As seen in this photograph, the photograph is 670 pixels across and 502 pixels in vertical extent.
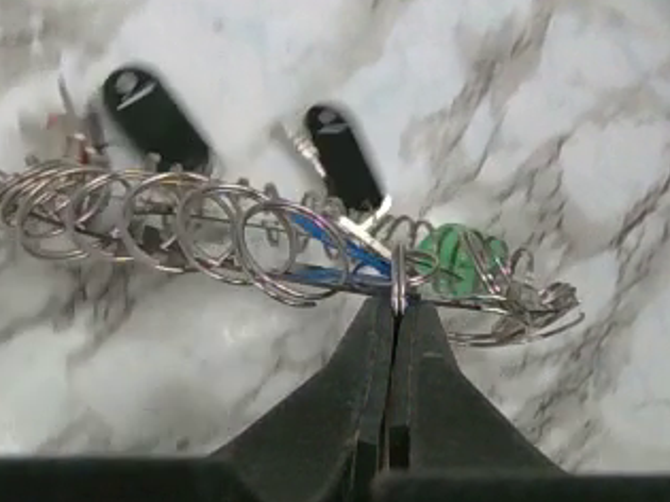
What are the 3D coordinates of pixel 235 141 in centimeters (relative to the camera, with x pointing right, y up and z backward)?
(-3.7, 4.2, -32.0)

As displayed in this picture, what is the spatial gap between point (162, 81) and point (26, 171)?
0.06 meters

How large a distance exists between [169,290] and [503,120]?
15.7cm

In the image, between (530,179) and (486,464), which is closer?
(486,464)

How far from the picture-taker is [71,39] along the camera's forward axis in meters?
0.31

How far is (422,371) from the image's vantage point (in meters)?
0.11

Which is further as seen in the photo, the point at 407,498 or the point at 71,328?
the point at 71,328

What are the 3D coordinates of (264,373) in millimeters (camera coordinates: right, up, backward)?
(-24, -43, -303)

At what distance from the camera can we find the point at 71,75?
30.9 cm

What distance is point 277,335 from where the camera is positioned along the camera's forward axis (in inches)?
12.11

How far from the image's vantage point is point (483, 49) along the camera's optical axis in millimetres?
360

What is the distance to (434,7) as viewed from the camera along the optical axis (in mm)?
358

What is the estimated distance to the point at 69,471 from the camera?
1.41 inches

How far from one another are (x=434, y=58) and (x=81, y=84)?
0.14 meters

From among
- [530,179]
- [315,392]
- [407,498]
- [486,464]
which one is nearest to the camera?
[407,498]

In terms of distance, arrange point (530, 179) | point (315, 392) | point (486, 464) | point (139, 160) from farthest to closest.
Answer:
point (530, 179) → point (139, 160) → point (315, 392) → point (486, 464)

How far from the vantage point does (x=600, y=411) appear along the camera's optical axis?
1.099 ft

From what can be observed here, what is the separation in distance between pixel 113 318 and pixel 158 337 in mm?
16

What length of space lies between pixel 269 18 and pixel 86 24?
0.07m

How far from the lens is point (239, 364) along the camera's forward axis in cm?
30.2

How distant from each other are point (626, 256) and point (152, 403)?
0.20 meters

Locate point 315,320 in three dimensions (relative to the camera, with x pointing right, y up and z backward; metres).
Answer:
(-0.006, -0.025, -0.312)
